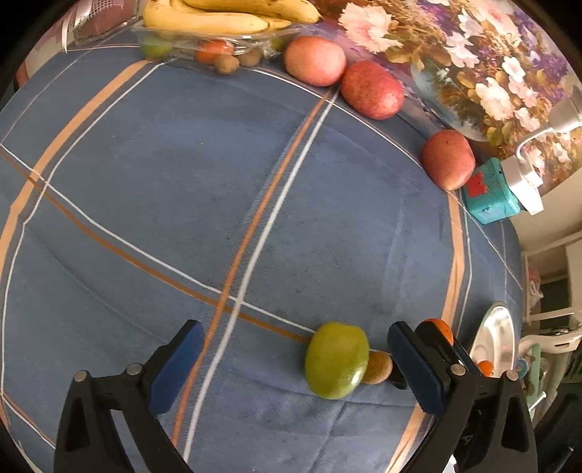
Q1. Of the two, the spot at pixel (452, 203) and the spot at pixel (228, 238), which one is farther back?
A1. the spot at pixel (452, 203)

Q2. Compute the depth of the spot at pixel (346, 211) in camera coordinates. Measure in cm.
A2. about 17.3 centimeters

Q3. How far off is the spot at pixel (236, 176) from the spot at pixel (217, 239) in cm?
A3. about 5.0 centimeters

